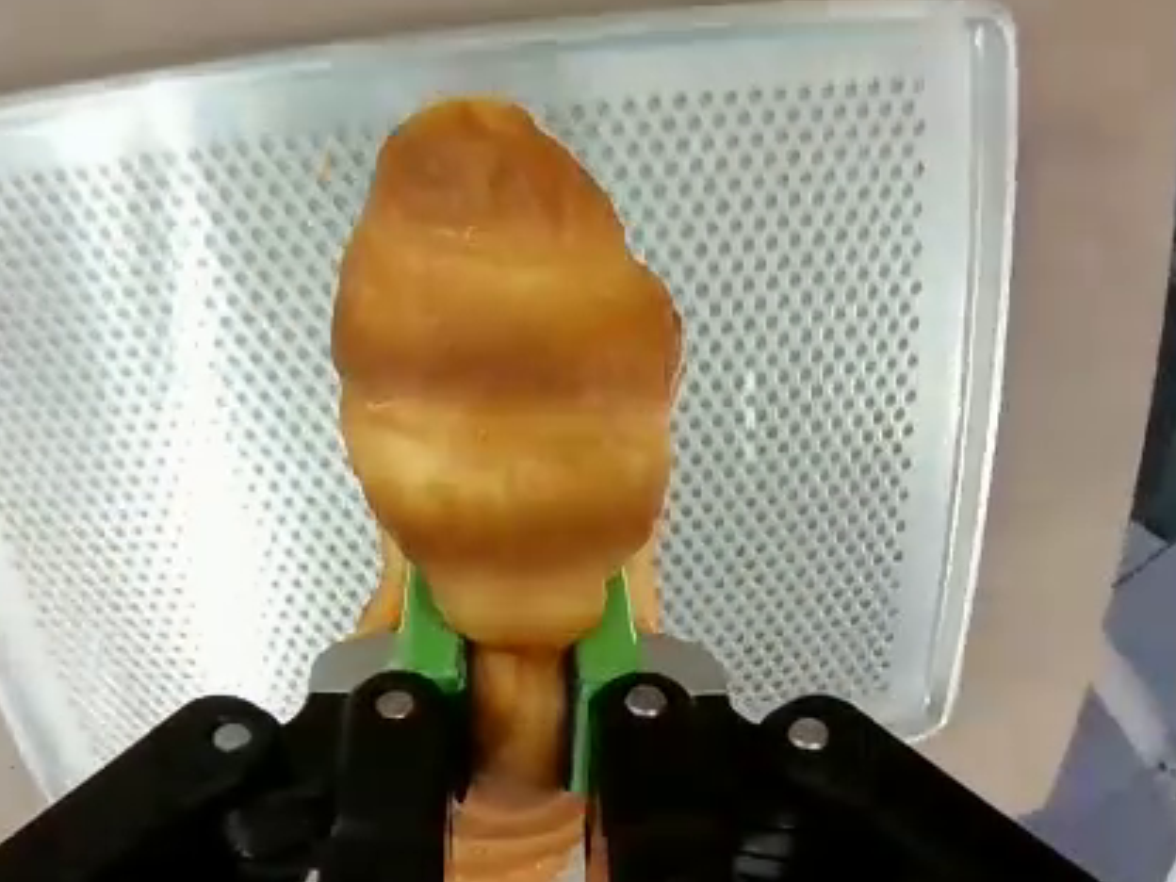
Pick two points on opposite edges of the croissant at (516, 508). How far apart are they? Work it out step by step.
Physical size ≈ 3.4 cm
Endpoints: (374, 508), (660, 508)
Size in the image = 660 − 374 = 286 px
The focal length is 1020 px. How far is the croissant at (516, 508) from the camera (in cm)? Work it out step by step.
Distance = focal length × physical size / size in the image = 1020 × 3.4 / 286 = 12.1 cm
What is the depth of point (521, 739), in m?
0.114
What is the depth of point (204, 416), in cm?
34.4
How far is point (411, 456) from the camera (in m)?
0.115
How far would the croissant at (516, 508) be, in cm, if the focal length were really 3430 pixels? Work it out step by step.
Distance = focal length × physical size / size in the image = 3430 × 3.4 / 286 = 40.8 cm
